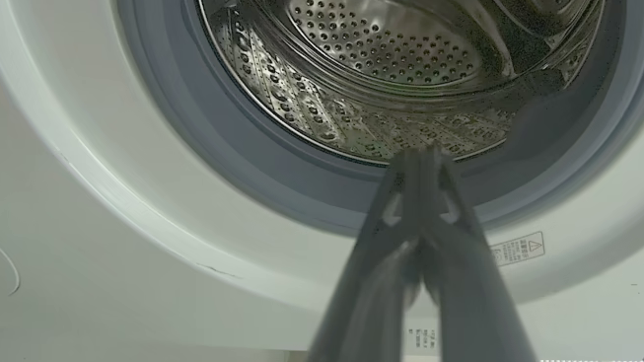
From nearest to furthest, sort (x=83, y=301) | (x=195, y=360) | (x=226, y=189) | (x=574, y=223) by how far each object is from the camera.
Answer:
(x=574, y=223), (x=226, y=189), (x=83, y=301), (x=195, y=360)

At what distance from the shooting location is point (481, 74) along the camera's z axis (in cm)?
70.1

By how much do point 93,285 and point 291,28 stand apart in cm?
40.4

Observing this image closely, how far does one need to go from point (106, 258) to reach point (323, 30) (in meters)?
0.409

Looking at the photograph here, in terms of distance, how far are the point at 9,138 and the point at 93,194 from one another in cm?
6.7

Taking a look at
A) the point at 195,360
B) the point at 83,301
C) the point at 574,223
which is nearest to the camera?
the point at 574,223

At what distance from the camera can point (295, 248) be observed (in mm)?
433

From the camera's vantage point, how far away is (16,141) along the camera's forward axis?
0.394 m

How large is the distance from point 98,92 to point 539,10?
20.49 inches

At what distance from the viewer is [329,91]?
27.96 inches

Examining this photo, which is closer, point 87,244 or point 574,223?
point 574,223

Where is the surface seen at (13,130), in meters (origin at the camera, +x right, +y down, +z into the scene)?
(-0.214, -0.037, 0.388)

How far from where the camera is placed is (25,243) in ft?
1.539

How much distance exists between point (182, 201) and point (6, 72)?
146mm

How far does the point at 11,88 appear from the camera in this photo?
365mm

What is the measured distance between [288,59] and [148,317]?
0.374 m

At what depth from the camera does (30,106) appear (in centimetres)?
37.5

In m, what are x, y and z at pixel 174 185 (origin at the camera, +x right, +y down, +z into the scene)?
(-0.113, 0.003, 0.417)

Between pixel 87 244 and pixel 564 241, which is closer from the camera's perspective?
pixel 564 241

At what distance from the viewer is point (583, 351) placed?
0.413m

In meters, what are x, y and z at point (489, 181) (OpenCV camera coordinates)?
(0.133, 0.002, 0.378)

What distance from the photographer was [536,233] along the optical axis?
1.201 ft
